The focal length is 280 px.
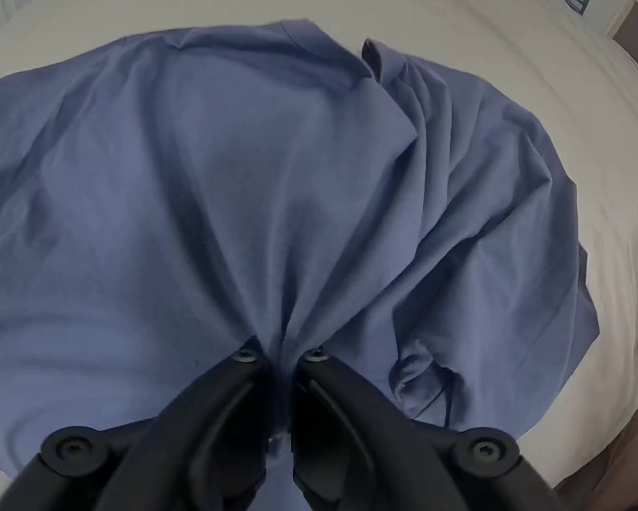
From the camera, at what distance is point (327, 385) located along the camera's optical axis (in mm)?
78

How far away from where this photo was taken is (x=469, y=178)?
0.163 m

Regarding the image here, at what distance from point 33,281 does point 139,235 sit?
0.257 ft

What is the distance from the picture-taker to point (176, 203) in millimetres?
124

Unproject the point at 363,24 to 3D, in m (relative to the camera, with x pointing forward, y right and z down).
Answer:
(0.184, 0.046, -0.192)

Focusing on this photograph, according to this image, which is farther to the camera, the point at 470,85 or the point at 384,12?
the point at 384,12

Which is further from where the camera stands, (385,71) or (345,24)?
(345,24)

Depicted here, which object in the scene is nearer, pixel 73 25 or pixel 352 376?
pixel 352 376

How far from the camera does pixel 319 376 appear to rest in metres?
0.082

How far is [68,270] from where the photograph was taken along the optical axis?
11.0 cm

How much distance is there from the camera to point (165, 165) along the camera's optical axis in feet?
0.414

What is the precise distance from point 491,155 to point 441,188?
0.190 ft

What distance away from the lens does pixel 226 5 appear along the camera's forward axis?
0.172 metres

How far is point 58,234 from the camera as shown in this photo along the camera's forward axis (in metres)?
0.111

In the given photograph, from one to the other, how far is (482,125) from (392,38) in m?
0.105

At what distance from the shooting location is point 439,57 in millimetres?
186

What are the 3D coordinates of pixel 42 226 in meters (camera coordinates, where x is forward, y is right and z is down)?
(0.108, -0.159, -0.010)

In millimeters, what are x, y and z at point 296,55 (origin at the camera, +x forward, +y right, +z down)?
(151, -11, -129)

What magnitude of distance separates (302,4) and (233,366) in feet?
0.910

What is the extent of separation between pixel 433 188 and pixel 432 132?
0.124 ft

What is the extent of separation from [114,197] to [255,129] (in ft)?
0.281
